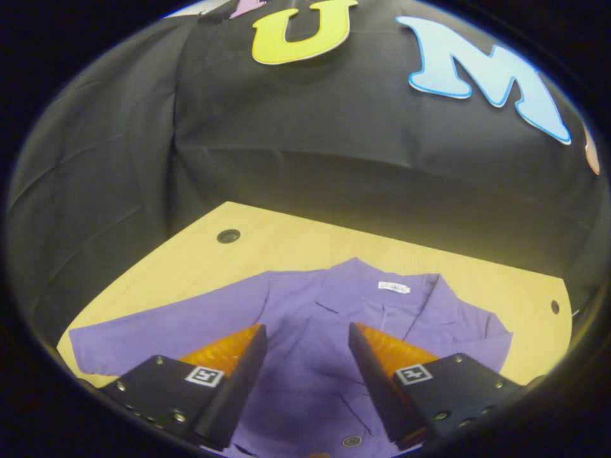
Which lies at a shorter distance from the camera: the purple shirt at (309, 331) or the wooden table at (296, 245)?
purple shirt
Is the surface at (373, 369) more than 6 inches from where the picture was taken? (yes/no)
No.
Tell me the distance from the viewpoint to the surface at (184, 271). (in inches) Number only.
13.8
